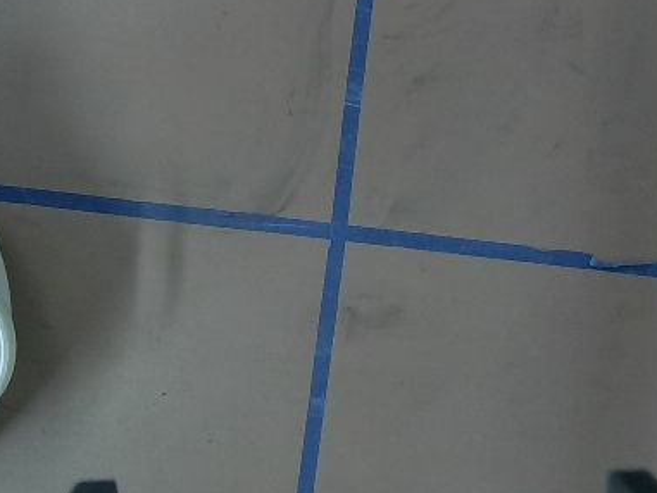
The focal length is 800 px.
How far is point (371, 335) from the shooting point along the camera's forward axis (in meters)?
0.489

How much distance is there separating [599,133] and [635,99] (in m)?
0.030

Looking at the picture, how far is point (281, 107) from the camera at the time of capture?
473mm

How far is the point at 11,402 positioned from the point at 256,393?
0.485ft

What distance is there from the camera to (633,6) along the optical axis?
0.477 metres

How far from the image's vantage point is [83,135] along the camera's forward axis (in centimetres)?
46.9

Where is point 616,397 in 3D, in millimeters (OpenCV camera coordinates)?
(175, 92, 499)

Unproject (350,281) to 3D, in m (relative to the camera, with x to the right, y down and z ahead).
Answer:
(0.013, 0.021, 0.485)

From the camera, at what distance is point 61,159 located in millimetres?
470

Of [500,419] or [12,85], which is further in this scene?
[500,419]

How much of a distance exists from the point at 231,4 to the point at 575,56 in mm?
209

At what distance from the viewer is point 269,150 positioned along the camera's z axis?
18.72 inches

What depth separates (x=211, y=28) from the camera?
18.38 inches

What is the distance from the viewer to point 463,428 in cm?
49.7

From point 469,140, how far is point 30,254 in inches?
10.75

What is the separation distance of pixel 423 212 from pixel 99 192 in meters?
0.195

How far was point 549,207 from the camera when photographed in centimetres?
48.6

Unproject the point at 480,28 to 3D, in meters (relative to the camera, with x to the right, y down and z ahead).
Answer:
(0.091, -0.131, 0.474)

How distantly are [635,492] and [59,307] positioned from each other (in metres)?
0.404
